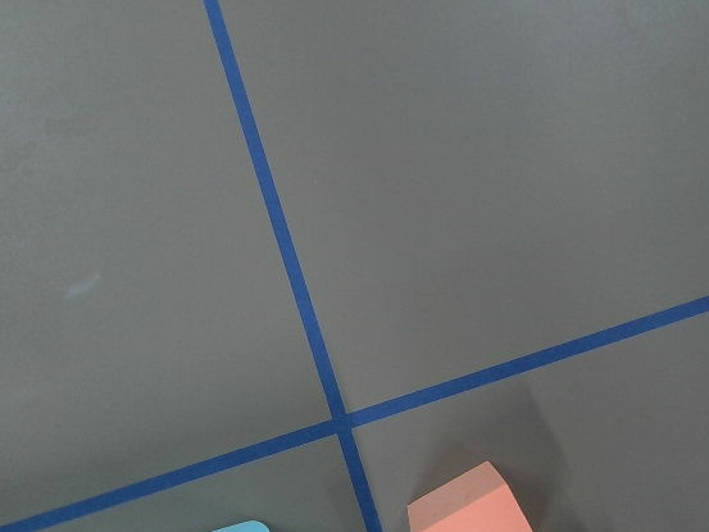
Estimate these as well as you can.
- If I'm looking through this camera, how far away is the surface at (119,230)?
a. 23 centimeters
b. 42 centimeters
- b. 42 centimeters
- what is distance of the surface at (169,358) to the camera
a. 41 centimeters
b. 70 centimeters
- a. 41 centimeters
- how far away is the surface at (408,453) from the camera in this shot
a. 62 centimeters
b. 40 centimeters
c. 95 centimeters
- b. 40 centimeters
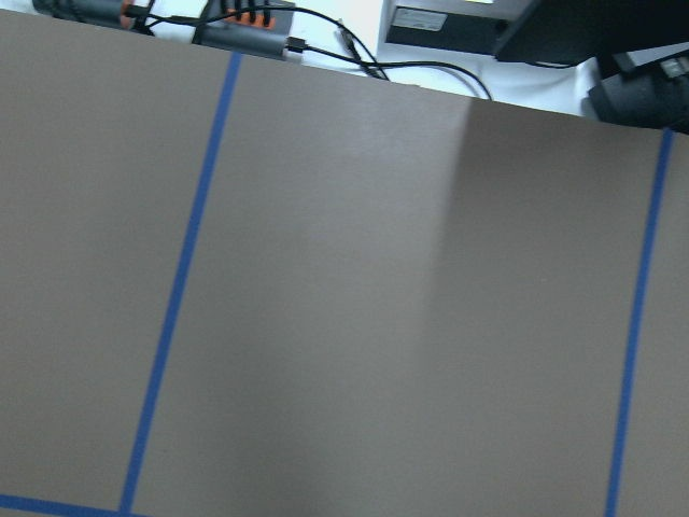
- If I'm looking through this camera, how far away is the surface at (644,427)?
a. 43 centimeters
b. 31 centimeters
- a. 43 centimeters
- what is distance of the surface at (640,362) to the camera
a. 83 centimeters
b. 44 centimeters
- b. 44 centimeters
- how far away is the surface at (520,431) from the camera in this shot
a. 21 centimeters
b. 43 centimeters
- b. 43 centimeters
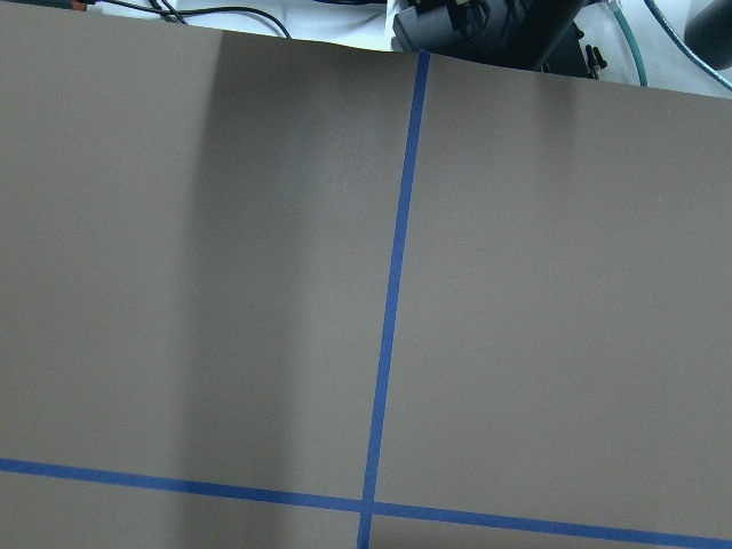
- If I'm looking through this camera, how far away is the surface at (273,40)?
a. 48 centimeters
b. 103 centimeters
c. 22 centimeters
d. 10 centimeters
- a. 48 centimeters
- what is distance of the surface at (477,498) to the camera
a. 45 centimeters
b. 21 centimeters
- a. 45 centimeters
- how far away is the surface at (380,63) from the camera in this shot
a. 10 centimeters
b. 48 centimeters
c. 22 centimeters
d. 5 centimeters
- b. 48 centimeters
